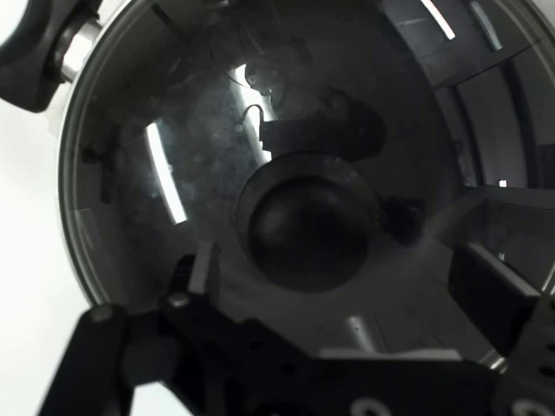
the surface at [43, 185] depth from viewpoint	33.5 cm.
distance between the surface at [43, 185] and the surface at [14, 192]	2.5 cm.
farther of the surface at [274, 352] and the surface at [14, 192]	The surface at [14, 192].
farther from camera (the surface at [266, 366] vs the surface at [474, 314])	The surface at [474, 314].
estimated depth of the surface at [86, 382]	8.3 cm.
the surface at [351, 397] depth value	7.5 cm.
